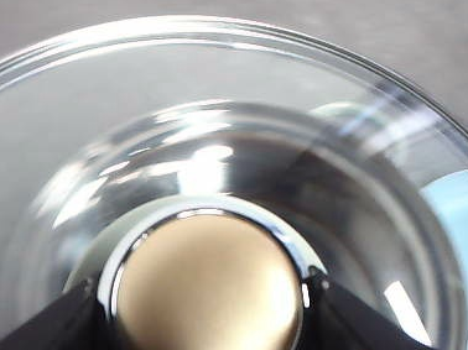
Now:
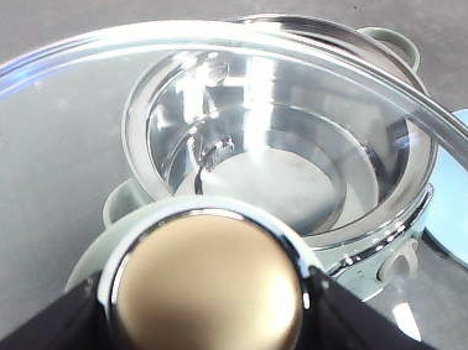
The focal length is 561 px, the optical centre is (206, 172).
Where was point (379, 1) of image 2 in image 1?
[317, 28]
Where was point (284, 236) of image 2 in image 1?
moved
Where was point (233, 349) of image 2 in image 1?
moved
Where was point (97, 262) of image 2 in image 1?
moved
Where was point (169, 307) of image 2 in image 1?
moved
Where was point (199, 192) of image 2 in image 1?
out of view
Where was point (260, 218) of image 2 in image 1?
moved
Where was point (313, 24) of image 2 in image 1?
[252, 108]
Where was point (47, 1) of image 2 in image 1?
out of view
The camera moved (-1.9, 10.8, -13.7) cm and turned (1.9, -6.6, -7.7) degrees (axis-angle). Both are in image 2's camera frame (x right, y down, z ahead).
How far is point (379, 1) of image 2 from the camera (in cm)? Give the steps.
Match in image 1: (317, 28)
Lens distortion: small
With the camera's turn undone = (317, 28) rotated by (-1.9, 6.6, 7.7) degrees = (402, 64)
Disparity in y = 64 − 1 = 63 px
Pixels from centre = 64 − 172 = -108 px
Depth = (focal length × move down − pixels from centre × move ahead) ÷ disparity = (561 × 10.8 − (-108) × (-13.7)) ÷ 63 = (6058.8 − 1479.6) ÷ 63 = 4579.2 ÷ 63 = 72.7 cm
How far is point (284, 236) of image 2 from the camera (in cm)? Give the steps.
Match in image 1: it moved, so can't triangulate
Depth ≈ 11.7 cm
